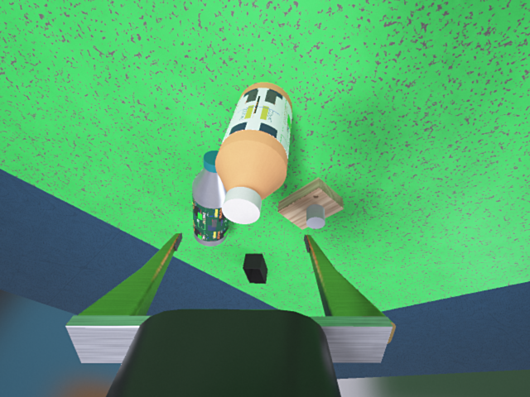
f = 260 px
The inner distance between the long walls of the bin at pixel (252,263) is 3.4 centimetres.
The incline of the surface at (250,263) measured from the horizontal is 90°.
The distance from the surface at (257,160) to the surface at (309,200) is 19.5 centimetres.
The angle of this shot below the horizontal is 43°.
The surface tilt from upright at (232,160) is 31°.
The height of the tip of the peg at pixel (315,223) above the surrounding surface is 2.5 centimetres.
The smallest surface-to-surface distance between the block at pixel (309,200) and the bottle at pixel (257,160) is 9.5 centimetres.
